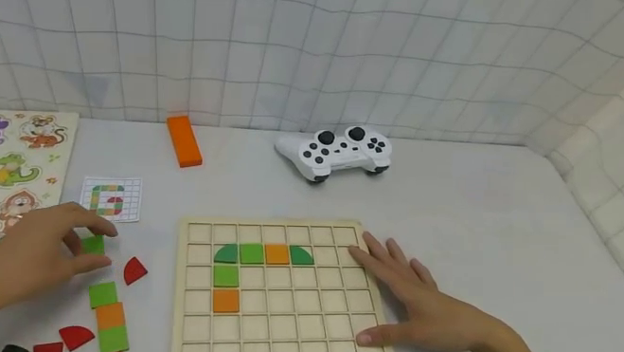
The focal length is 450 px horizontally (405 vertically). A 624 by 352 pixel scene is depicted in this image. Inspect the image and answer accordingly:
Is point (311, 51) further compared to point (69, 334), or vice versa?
point (311, 51)

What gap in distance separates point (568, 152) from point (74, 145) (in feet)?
2.340

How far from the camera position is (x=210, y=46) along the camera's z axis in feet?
1.734

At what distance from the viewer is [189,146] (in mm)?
586

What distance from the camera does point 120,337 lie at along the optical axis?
0.426 m

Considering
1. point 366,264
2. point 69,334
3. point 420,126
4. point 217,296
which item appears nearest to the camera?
point 69,334

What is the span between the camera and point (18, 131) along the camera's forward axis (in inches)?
21.23

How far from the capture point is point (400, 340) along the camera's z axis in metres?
0.486

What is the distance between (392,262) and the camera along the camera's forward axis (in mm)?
551

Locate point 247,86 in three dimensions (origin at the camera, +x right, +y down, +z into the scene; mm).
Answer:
(-86, -132, 589)

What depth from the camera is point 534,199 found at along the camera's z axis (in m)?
0.694

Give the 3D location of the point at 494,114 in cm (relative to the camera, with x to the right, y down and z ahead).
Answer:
(26.8, -10.2, 70.3)

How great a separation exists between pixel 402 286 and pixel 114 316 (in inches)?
11.58

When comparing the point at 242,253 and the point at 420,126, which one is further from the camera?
the point at 420,126

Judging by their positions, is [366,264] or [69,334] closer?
[69,334]

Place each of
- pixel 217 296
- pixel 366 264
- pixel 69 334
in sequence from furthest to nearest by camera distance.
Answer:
1. pixel 366 264
2. pixel 217 296
3. pixel 69 334

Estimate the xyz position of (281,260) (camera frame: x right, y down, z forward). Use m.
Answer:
(-0.036, 0.105, 0.521)

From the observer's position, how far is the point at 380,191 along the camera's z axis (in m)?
0.629

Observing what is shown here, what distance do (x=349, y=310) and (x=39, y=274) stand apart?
310 millimetres

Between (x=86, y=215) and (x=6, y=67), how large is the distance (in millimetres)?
259

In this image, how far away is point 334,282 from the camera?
52.2 centimetres

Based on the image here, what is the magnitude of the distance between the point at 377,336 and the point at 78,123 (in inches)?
18.27

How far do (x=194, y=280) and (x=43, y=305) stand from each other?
0.147 m
